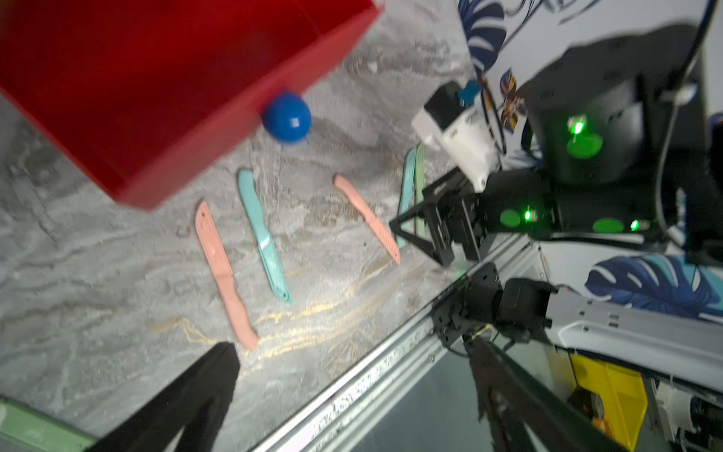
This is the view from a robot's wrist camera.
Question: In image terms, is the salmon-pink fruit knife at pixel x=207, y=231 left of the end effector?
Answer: yes

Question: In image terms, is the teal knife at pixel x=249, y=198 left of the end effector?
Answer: yes

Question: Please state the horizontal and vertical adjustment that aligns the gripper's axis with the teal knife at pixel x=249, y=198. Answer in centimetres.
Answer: left by 13.2 centimetres / down by 3.8 centimetres

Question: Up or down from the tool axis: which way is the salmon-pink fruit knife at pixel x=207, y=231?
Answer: down

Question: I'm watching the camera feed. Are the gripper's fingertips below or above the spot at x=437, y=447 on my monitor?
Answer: above

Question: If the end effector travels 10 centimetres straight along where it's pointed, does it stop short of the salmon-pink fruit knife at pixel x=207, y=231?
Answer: yes

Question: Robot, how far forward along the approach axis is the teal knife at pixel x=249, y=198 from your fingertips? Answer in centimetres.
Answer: about 22.7 centimetres

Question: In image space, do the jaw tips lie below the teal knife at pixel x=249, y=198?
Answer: yes

